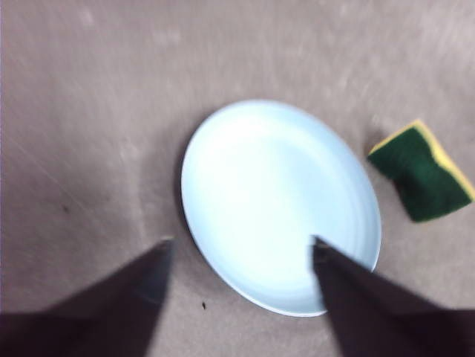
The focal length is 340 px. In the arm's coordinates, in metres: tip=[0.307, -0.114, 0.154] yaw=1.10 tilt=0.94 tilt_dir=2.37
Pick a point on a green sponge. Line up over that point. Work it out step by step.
Green sponge: pixel (433, 187)
Spot straight below the gripper: (170, 306)
Offset right in the picture ~ 0.257 m
Offset up in the picture ~ 0.128 m
Picture right, in the arm's axes = (cos(yaw), sin(yaw)) = (cos(1.10), sin(1.10)) = (0.454, 0.891)
Picture up, in the arm's axes = (-sin(yaw), cos(yaw)) = (-0.891, 0.454)
Move = offset right * picture right + offset up * picture up = 0.257 * (0.454, 0.891) + 0.128 * (-0.891, 0.454) = (0.003, 0.287) m
Goal = tip + move = (0.307, -0.114) + (0.003, 0.287) = (0.310, 0.173) m
Distance to move = sqrt(0.003**2 + 0.287**2) = 0.287 m
Already lined up (within 0.02 m)? 0.287 >= 0.02, so no
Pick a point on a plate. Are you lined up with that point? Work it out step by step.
Plate: pixel (271, 180)
Spot straight below the gripper: (170, 306)
Offset right in the picture ~ 0.083 m
Offset up in the picture ~ 0.119 m
Picture right, in the arm's axes = (cos(yaw), sin(yaw)) = (cos(1.10), sin(1.10)) = (0.454, 0.891)
Picture up, in the arm's axes = (-sin(yaw), cos(yaw)) = (-0.891, 0.454)
Move = offset right * picture right + offset up * picture up = 0.083 * (0.454, 0.891) + 0.119 * (-0.891, 0.454) = (-0.068, 0.128) m
Goal = tip + move = (0.307, -0.114) + (-0.068, 0.128) = (0.239, 0.014) m
Distance to move = sqrt((-0.068)**2 + 0.128**2) = 0.145 m
Lined up (within 0.02 m)? 0.145 >= 0.02, so no
